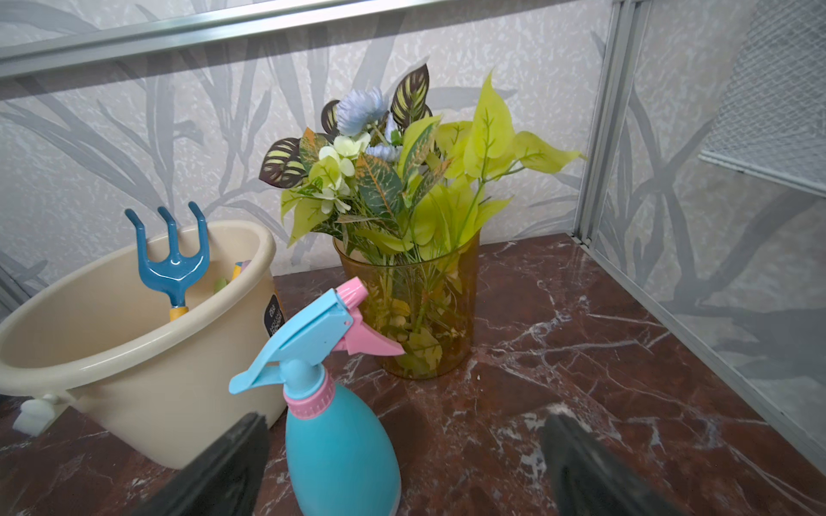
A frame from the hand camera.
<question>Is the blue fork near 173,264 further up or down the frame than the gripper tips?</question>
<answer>up</answer>
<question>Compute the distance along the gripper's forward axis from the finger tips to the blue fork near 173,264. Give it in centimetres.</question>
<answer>23.2</answer>
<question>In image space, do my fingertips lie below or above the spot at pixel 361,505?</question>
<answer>above</answer>
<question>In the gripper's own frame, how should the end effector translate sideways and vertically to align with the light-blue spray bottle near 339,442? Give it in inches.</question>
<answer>1.7 left, 4.0 down</answer>
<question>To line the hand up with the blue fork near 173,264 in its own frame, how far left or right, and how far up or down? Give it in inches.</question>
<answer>10.5 left, 2.6 down</answer>
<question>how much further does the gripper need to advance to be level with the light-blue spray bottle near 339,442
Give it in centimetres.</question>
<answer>6.1</answer>
